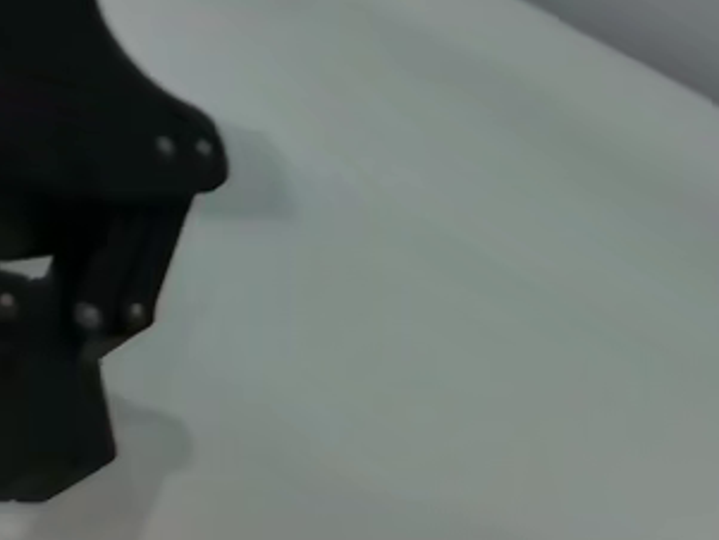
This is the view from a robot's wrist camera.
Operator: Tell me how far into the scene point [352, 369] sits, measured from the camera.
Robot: 45.0cm
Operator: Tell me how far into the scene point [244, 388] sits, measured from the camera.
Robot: 41.7cm
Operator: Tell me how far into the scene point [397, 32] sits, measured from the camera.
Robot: 64.9cm
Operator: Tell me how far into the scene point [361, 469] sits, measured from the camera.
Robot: 41.7cm
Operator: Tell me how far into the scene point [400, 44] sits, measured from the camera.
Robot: 64.2cm
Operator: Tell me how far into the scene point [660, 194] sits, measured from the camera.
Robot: 67.1cm
